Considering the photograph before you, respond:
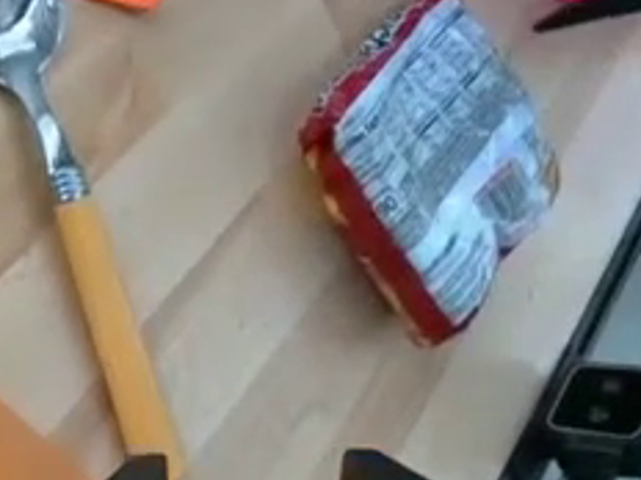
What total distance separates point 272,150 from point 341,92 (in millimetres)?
32

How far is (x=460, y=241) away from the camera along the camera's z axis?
1.146ft

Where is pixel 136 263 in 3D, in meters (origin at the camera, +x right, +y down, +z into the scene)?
(-0.058, 0.007, 0.279)

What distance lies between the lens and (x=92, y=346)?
0.262 metres

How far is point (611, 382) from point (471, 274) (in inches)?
5.02

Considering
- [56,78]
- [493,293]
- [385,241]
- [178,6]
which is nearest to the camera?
[56,78]

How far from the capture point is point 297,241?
1.096ft

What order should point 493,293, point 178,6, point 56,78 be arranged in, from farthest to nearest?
point 493,293
point 178,6
point 56,78

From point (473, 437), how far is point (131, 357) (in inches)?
7.72

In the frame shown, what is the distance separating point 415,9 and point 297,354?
0.475ft

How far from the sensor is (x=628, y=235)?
53.5 centimetres

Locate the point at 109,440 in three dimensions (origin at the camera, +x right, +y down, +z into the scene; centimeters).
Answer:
(-6.4, 6.1, 26.4)

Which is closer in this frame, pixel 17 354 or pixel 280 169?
pixel 17 354

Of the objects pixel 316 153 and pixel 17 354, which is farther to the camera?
pixel 316 153

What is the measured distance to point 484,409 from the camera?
41.5cm

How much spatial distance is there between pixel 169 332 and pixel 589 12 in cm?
21.3

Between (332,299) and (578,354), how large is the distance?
0.615 feet

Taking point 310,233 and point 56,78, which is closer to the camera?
point 56,78

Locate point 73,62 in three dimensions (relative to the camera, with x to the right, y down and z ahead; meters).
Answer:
(-0.075, -0.054, 0.269)

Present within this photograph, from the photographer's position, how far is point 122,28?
0.284 m

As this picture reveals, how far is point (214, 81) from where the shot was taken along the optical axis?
0.311 meters

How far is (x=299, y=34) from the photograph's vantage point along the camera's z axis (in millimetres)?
346

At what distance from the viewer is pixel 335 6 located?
363 mm
